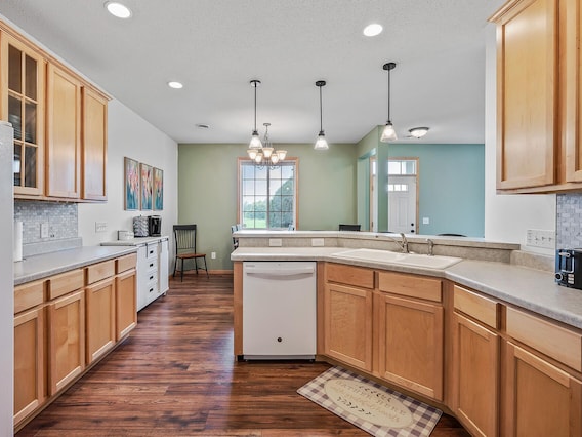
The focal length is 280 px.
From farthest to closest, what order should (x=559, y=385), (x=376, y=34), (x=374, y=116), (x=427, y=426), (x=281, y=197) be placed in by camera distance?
1. (x=281, y=197)
2. (x=374, y=116)
3. (x=376, y=34)
4. (x=427, y=426)
5. (x=559, y=385)

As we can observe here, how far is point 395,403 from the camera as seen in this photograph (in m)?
1.83

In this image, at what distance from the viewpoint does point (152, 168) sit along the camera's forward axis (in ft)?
15.2

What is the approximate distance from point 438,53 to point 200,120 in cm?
332

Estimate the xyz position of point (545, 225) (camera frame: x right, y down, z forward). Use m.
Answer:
(1.59, 0.04, 1.77)

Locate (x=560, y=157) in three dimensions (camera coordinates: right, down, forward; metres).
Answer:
(1.25, -0.28, 1.32)

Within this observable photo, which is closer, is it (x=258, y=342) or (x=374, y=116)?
(x=258, y=342)

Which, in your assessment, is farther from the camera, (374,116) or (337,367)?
(374,116)

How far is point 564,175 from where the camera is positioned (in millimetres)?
1295

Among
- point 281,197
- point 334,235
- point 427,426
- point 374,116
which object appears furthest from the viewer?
point 281,197

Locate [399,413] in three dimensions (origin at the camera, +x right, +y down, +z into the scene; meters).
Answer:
(0.66, 1.20, 1.74)

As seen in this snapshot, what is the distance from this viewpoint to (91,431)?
160 centimetres

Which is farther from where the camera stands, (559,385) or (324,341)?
(324,341)

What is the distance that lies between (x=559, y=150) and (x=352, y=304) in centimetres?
147

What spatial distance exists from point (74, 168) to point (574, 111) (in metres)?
3.24

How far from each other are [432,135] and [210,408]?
5.60m

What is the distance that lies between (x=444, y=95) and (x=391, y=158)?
2.54 metres

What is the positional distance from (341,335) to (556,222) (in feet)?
5.15

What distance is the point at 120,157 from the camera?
12.2 ft

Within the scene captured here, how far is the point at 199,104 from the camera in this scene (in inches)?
146

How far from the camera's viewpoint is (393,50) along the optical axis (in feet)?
8.12

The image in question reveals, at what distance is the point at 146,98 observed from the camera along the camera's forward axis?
3.55 metres

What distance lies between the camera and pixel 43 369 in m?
1.67
